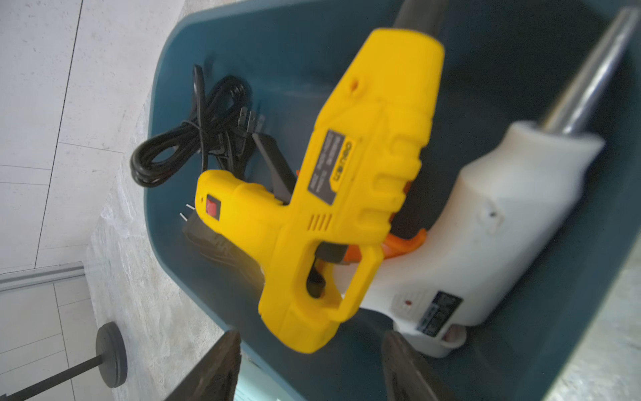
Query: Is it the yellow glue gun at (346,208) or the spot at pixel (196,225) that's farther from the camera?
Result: The spot at pixel (196,225) is the more distant one.
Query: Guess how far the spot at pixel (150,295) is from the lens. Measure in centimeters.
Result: It's roughly 36.6 cm from the lens.
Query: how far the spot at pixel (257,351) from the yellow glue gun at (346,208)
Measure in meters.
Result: ~0.098 m
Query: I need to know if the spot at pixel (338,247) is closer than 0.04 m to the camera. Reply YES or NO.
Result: NO
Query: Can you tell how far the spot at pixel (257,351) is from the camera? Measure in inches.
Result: I'd say 4.9 in.
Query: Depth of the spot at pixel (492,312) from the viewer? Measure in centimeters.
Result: Depth: 9.3 cm.
